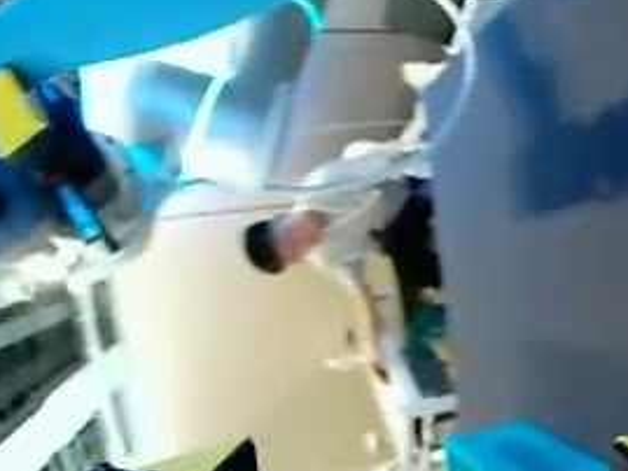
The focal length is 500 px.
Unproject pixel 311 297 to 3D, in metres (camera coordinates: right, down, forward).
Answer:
(-0.015, 0.300, 2.407)

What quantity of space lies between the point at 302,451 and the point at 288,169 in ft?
4.97

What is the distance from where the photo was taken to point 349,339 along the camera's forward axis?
210.3 centimetres

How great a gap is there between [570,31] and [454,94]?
369 millimetres

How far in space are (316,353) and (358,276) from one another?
2.223 ft

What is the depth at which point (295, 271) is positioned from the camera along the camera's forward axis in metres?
2.38

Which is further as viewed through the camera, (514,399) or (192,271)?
(192,271)

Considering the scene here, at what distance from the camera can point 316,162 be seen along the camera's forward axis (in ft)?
7.31

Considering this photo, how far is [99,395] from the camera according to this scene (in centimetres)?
481.8

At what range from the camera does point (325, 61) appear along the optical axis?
2.18 m

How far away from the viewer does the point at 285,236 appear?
1.72 m

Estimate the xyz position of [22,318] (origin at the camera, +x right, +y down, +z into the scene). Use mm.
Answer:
(-3404, 856, 4888)

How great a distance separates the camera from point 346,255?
1.94 metres

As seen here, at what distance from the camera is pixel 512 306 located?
71.2 centimetres

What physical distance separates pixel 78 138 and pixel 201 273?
2.12m

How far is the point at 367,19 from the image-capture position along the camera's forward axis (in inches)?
84.44

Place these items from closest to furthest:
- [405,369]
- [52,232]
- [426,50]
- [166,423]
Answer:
1. [52,232]
2. [405,369]
3. [426,50]
4. [166,423]

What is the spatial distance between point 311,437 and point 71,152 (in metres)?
2.54

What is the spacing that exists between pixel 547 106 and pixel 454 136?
32.0 cm

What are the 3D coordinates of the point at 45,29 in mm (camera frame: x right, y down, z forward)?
(-116, -83, 170)

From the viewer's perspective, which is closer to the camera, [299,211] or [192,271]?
[299,211]

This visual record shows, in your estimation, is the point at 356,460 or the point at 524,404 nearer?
the point at 524,404

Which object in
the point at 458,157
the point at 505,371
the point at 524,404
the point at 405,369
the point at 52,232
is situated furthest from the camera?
the point at 405,369
